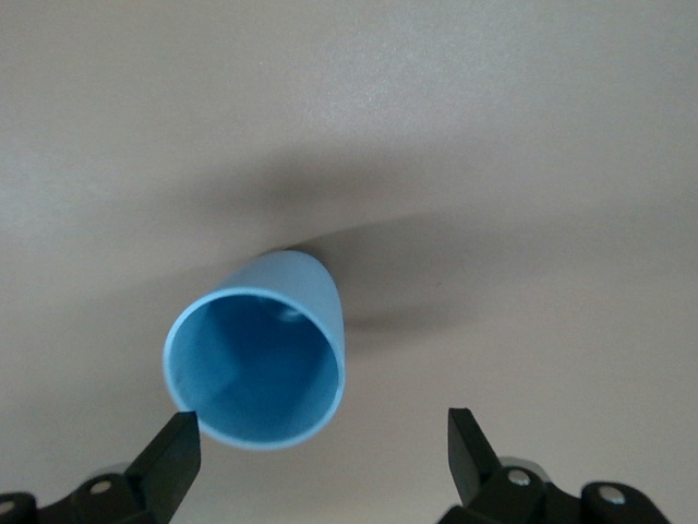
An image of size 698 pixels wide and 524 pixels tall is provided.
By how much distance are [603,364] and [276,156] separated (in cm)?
26.5

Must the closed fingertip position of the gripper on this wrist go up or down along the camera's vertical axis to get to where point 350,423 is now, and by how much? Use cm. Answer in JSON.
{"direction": "down", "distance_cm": 5.9}

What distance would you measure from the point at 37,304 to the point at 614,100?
0.399 metres

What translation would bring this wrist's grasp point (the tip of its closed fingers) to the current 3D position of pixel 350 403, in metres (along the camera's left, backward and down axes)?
(-0.010, -0.146, 0.043)

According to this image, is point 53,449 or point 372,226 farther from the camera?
point 53,449

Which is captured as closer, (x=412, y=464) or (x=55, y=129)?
(x=55, y=129)

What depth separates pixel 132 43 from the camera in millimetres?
244

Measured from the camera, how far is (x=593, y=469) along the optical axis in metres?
0.321

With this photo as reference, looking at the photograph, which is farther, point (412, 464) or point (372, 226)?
point (412, 464)

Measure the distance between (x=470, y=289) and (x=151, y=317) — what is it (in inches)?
8.73

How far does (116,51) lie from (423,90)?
182 mm

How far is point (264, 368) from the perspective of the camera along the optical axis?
0.244 m

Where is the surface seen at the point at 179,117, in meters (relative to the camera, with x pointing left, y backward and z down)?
(0.105, -0.256, -0.089)

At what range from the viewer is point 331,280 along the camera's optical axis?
0.270m

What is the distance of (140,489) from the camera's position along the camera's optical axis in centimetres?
11.1

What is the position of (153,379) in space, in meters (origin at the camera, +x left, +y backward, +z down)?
(0.146, -0.309, 0.085)

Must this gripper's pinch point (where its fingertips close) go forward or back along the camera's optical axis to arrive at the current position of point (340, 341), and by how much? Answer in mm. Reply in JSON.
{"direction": "forward", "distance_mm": 28}

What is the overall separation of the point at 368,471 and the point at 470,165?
0.787 ft

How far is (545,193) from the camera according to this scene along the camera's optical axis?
0.863 ft

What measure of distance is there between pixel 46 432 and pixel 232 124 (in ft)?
0.921

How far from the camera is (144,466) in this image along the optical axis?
0.377 ft

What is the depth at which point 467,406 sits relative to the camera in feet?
1.015

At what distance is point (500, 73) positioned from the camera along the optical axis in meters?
0.244

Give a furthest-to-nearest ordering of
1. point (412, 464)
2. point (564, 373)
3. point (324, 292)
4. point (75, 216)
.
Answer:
point (412, 464)
point (564, 373)
point (75, 216)
point (324, 292)

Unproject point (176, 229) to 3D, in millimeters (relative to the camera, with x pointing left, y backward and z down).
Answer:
(115, -277, -22)

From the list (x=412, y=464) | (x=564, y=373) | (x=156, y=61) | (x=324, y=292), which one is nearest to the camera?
(x=324, y=292)

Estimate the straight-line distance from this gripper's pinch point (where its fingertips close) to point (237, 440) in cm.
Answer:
4.9
